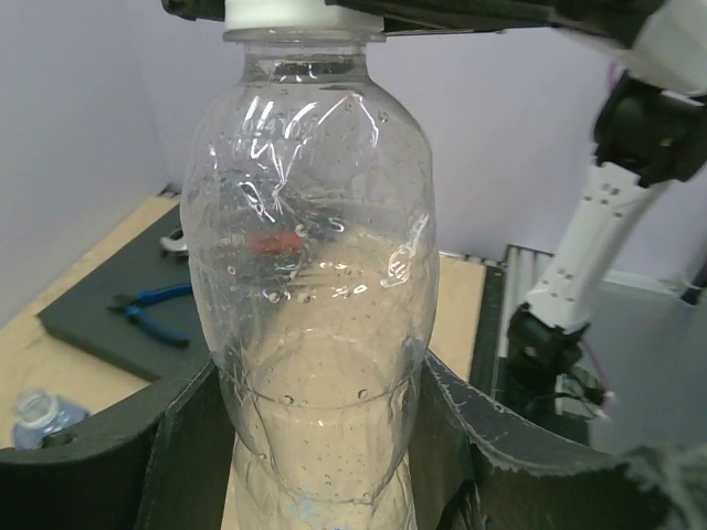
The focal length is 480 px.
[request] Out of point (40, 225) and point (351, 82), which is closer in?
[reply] point (351, 82)
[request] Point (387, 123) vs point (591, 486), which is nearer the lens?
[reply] point (591, 486)
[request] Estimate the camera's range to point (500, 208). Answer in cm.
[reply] 85 cm
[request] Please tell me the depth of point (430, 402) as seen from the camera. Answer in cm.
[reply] 10 cm
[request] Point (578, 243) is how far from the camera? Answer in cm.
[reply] 51 cm
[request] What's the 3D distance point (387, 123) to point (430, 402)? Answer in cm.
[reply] 6 cm
